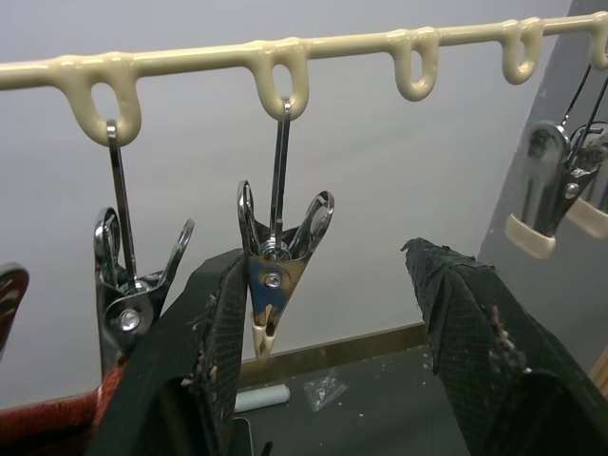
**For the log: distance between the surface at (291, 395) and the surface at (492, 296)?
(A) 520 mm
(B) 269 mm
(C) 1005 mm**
C

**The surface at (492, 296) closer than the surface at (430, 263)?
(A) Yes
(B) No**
A

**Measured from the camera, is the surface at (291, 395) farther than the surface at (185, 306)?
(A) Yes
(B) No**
A

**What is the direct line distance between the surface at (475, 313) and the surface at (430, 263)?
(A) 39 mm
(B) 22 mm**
B

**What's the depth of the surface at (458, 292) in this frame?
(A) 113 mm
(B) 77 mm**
B

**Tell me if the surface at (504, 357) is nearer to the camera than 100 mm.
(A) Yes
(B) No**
A

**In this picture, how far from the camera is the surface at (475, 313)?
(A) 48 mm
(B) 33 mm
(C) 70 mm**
C

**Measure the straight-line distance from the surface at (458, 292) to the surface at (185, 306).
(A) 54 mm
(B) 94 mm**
A

